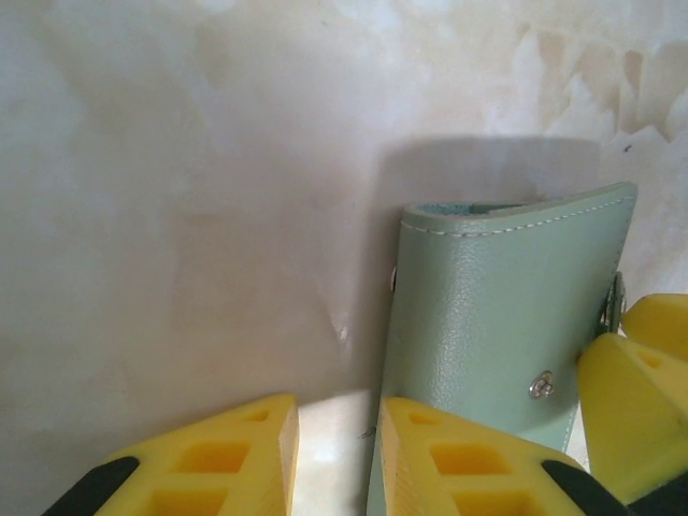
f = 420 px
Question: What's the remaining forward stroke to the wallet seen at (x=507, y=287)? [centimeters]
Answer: 0.9 centimeters.

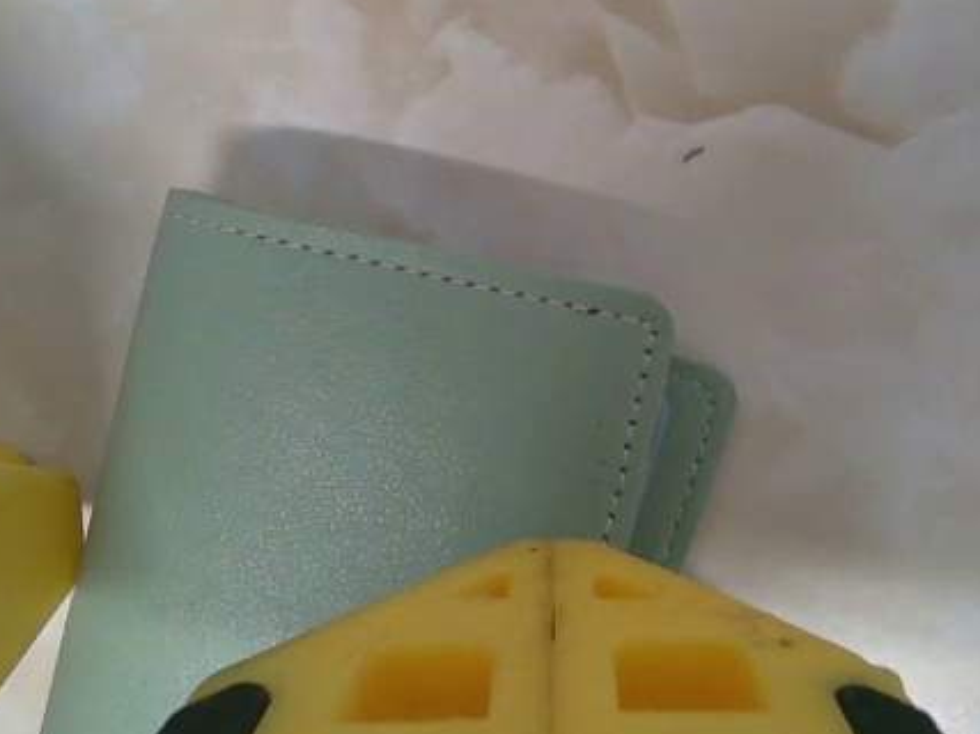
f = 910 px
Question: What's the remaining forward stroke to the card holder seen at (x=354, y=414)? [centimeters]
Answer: 2.4 centimeters.

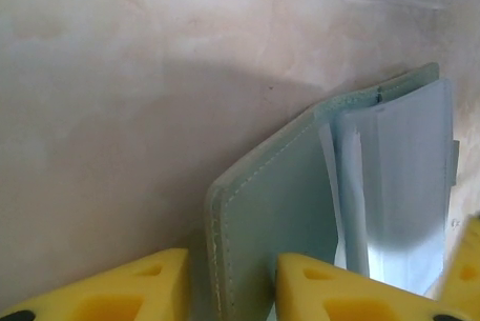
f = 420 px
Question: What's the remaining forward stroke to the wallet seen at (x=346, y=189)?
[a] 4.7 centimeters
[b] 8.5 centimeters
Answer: a

